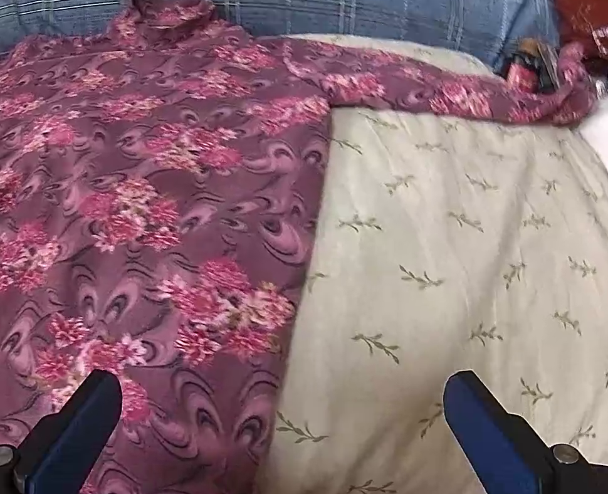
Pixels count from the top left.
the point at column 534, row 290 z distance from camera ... 21.8 cm
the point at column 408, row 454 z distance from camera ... 17.4 cm
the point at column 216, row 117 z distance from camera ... 29.0 cm
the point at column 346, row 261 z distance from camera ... 22.3 cm
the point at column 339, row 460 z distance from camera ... 17.2 cm
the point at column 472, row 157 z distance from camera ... 28.7 cm
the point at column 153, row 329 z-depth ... 18.6 cm
